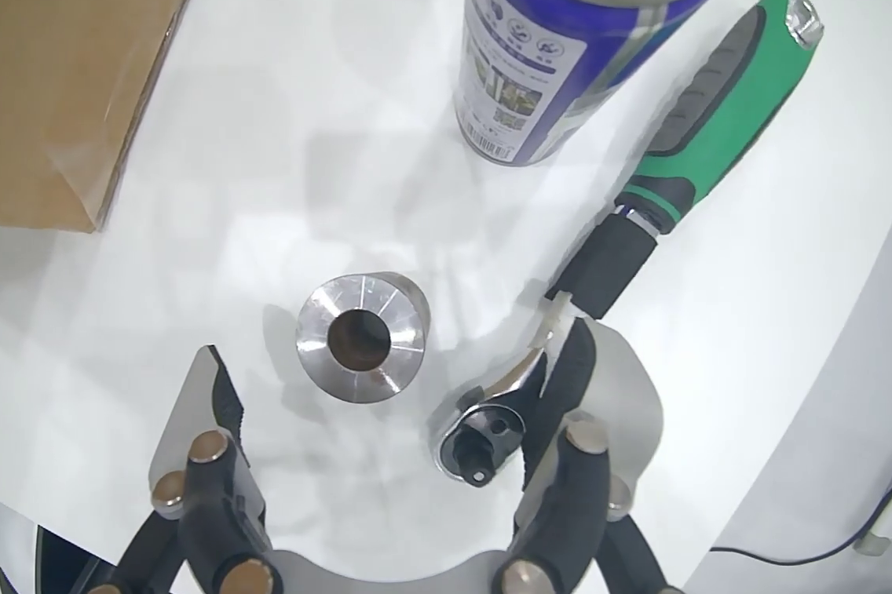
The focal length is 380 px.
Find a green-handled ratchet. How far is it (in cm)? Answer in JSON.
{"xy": [747, 80], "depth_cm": 10.5}
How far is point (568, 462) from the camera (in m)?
0.079
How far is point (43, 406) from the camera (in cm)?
18.6
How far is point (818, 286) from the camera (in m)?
0.138
